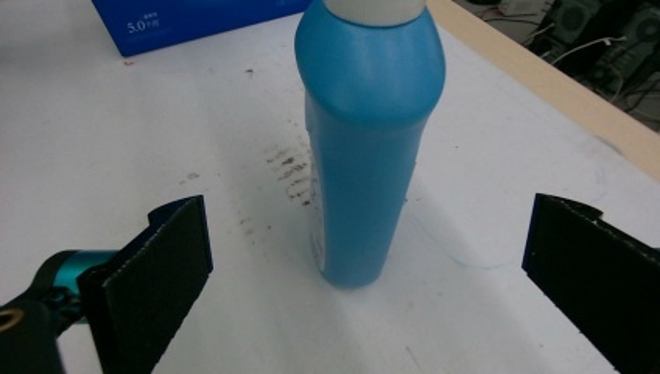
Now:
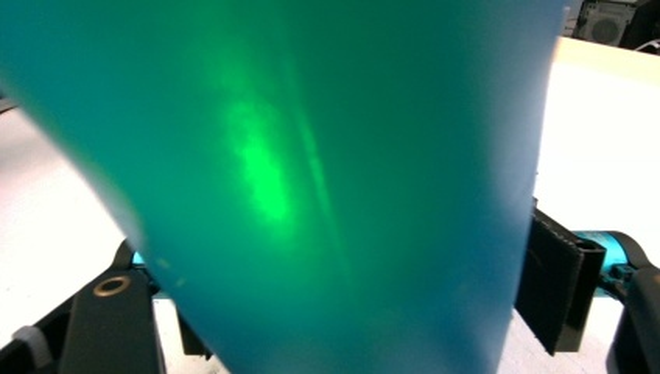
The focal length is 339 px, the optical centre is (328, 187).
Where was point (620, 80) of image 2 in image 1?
[530, 92]
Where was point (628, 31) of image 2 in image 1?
[589, 25]
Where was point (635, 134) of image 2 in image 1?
[521, 133]
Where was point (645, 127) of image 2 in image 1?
[528, 129]
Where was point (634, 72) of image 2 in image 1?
[544, 86]
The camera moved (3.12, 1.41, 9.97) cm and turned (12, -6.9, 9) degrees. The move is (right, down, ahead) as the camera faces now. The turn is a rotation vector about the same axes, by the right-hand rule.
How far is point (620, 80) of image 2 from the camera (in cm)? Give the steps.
Match in image 1: (530, 92)
Lens distortion: small
With the camera's turn undone = (530, 92) rotated by (-12, 6.9, -9) degrees = (565, 126)
Parallax in x = 565 - 620 = -55 px
Pixels from centre = 565 - 328 = 237 px
Depth = (focal length · move right - pixels from centre · move ahead) / parallax = (339 · 3.12 - 237 · 9.97) / (-55) = (1057.68 - 2362.89) / (-55) = -1305.21 / (-55) = 23.7 cm
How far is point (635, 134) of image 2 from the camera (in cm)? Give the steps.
Match in image 1: (521, 133)
Lens distortion: small
With the camera's turn undone = (521, 133) rotated by (-12, 6.9, -9) degrees = (568, 168)
Parallax in x = 568 - 635 = -67 px
Pixels from centre = 568 - 328 = 240 px
Depth = (focal length · move right - pixels from centre · move ahead) / parallax = (339 · 3.12 - 240 · 9.97) / (-67) = (1057.68 - 2392.8) / (-67) = -1335.12 / (-67) = 19.9 cm
